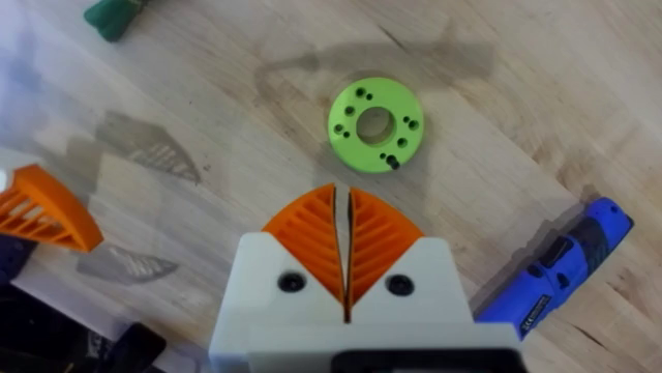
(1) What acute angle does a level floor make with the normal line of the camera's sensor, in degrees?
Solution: Around 71°.
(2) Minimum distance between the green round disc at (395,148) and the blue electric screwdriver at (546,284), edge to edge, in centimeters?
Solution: Around 17.7 cm.
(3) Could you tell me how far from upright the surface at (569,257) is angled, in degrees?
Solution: Around 67°.
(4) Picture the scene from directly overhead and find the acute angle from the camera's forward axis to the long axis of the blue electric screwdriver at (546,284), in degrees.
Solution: Around 43°.
